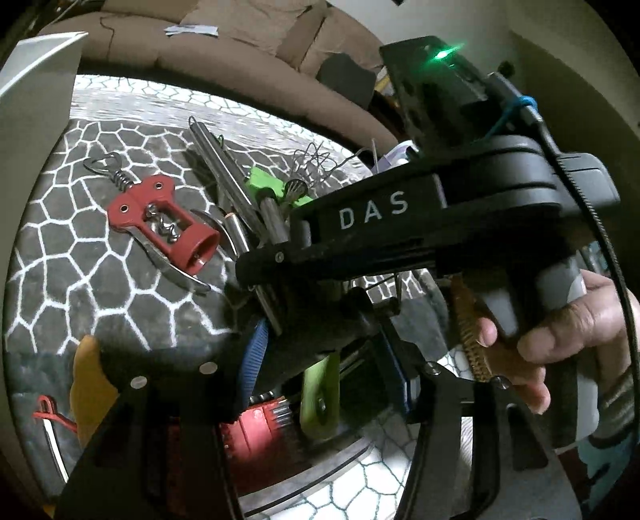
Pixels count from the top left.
The picture puts the point at x=317, y=353 at a depth of eleven centimetres.
Looking at the point at x=277, y=152 and the point at x=116, y=172, the one further back is the point at x=277, y=152.
Along the depth axis, the point at x=257, y=123 lies beyond the point at x=182, y=262 by twenty-two centimetres.
The point at x=116, y=172 and the point at x=233, y=429 are twenty-one centimetres apart.
In camera coordinates, the point at x=233, y=429 has a depth of ten centimetres.
The point at x=141, y=183 is at a depth of fifteen centimetres.
The point at x=257, y=123 and the point at x=317, y=353 are thirty-six centimetres apart.
